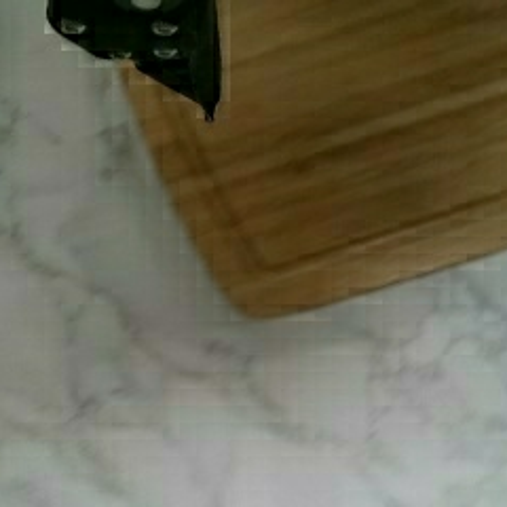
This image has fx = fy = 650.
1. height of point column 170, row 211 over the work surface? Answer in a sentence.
Its height is 0 mm.
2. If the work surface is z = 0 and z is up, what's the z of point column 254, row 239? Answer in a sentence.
Its height is 16 mm.
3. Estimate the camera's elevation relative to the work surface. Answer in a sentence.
The camera is at 317 mm.
